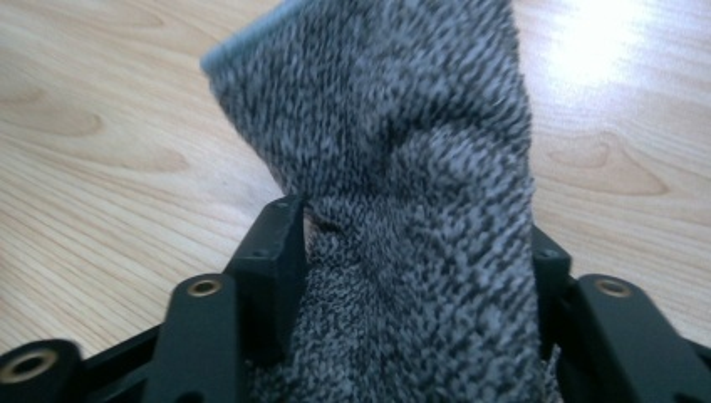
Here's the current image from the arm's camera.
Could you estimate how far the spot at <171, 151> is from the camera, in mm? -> Roughly 149 millimeters from the viewpoint.
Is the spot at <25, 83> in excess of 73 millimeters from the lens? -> Yes.
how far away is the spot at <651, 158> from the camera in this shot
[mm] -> The camera is 128 millimeters from the spot at <651, 158>.
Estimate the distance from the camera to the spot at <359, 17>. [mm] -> Maybe 74 millimeters.
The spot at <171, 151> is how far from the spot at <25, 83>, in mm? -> I get 97 millimeters.
